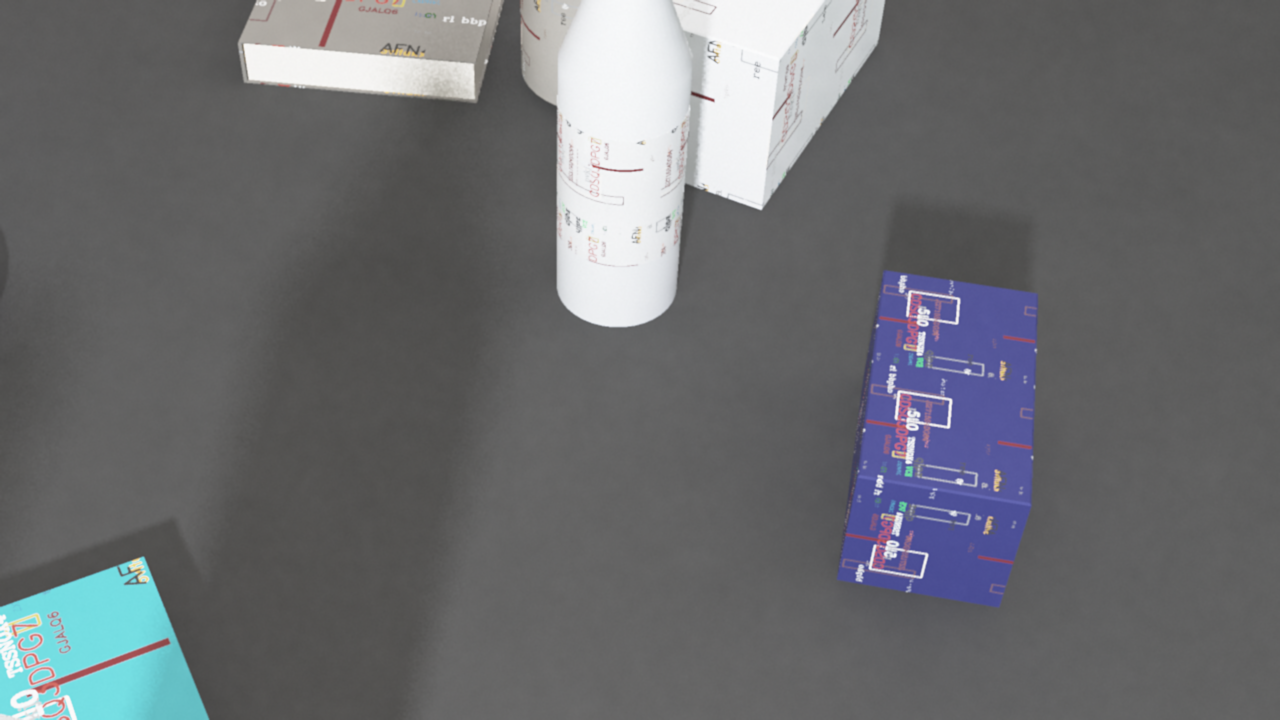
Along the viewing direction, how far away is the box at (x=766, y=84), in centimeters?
84.3
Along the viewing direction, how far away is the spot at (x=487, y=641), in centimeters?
70.3
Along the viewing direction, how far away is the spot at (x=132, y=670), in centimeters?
65.9
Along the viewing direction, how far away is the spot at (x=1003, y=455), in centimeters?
69.3
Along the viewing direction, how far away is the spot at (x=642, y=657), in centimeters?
70.1
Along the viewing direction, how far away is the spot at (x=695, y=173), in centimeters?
90.3
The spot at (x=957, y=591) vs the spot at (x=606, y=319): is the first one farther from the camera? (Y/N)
N
